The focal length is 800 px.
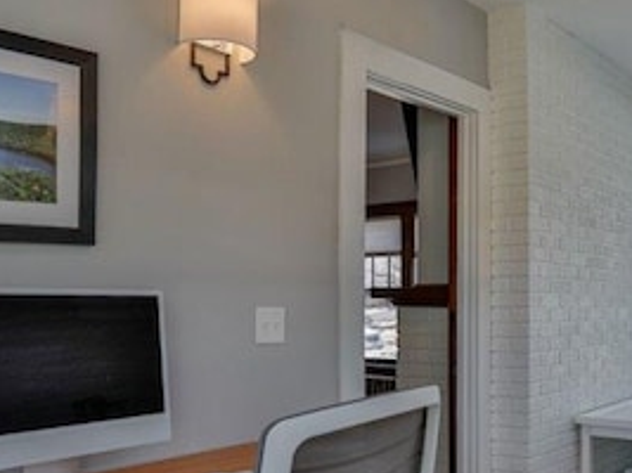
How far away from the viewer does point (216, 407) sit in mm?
2569

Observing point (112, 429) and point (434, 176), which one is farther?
point (434, 176)

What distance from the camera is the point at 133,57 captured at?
2463 millimetres

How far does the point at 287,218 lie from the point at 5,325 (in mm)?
1108

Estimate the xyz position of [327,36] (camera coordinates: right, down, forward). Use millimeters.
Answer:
(61, -725, 3030)

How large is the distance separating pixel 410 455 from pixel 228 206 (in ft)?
4.36

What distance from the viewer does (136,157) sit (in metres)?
2.45

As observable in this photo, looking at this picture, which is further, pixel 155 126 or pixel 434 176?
pixel 434 176

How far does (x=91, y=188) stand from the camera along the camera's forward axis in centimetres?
233

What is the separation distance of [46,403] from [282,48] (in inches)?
57.5

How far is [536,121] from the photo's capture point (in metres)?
3.75

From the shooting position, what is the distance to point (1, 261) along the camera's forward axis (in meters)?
2.16

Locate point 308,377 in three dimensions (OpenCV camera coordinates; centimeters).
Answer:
(-2, 50, 286)

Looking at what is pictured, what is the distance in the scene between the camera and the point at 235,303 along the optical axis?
2.65m

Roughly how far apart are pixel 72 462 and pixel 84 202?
683 mm

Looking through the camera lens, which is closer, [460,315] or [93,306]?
[93,306]

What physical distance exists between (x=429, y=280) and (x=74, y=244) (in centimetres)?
210

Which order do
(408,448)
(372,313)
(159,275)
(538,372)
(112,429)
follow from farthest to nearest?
(372,313) → (538,372) → (159,275) → (112,429) → (408,448)

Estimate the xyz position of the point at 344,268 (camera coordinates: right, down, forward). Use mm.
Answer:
(115, 122, 2990)

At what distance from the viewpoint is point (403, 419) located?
57.8 inches

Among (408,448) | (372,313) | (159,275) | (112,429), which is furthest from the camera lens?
(372,313)

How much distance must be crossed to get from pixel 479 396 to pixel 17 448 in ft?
7.43

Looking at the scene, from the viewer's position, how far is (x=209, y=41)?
251 centimetres
